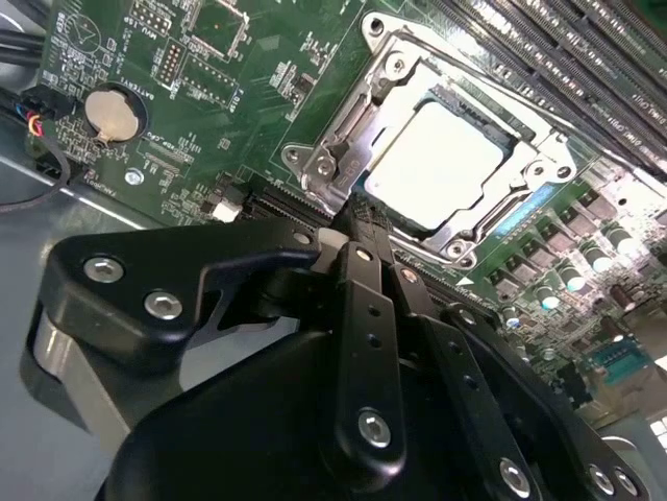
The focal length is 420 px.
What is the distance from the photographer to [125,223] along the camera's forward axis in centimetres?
18.1

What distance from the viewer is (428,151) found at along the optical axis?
155 mm

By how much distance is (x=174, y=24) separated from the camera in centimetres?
14.1

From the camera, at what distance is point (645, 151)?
0.16 m

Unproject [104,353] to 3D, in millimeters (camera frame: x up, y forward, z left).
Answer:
(-17, 68, 38)

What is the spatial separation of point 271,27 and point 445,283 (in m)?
0.14

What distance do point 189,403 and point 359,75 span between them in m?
0.12

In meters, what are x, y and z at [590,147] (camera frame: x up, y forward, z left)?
(0.039, 0.159, -0.100)

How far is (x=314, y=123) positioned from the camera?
0.522ft

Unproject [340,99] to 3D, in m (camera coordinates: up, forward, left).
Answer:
(0.055, 0.153, -0.003)

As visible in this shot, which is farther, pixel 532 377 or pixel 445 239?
pixel 445 239

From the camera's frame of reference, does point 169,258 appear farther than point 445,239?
No

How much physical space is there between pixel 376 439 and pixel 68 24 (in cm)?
16.7

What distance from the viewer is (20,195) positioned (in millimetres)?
160

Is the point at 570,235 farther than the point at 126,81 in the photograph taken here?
Yes

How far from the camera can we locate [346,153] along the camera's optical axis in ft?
0.52

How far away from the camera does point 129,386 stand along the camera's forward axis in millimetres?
66

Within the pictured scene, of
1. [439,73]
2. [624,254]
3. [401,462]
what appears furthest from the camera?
[624,254]

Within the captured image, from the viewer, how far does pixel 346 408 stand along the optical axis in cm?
6.3

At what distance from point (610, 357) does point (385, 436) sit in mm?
215

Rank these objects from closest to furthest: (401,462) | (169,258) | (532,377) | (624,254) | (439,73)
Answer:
1. (401,462)
2. (169,258)
3. (532,377)
4. (439,73)
5. (624,254)

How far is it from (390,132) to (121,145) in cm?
10.9

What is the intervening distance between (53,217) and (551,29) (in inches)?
7.65
